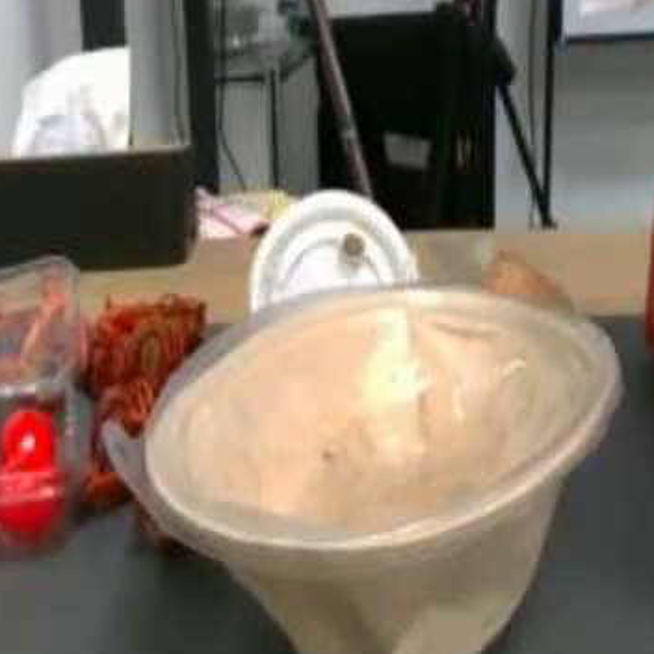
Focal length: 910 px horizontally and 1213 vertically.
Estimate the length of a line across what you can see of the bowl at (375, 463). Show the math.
True span ≈ 13.5 cm
Edges: (183, 369), (542, 545)
Apparent span = sqrt((542 - 183)^2 + (545 - 369)^2) = 400 px
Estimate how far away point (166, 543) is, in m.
0.378
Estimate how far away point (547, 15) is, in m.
2.464
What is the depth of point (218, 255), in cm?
82.1
